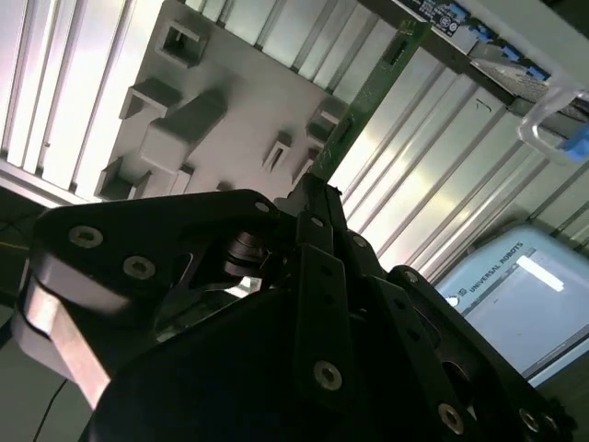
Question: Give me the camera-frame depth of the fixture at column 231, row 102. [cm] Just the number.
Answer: 36.3

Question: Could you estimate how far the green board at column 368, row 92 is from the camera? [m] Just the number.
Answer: 0.173

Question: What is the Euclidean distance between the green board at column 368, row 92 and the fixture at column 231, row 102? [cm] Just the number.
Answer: 22.1

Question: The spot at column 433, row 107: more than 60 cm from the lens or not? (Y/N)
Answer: N.

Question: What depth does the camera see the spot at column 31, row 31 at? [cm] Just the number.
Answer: 34.4

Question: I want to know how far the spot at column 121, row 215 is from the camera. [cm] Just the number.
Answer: 8.4

